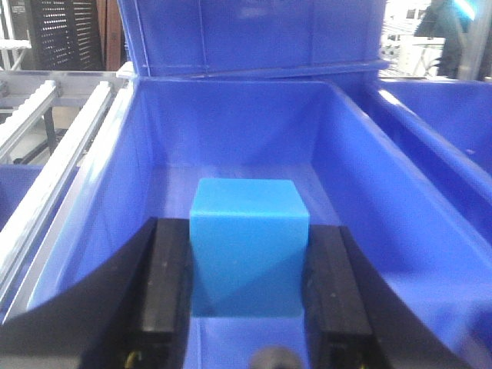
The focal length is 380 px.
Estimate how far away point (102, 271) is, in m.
0.085
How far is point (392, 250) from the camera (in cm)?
44.7
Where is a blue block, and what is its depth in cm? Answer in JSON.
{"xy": [250, 223], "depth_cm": 10.7}
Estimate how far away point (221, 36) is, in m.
0.639
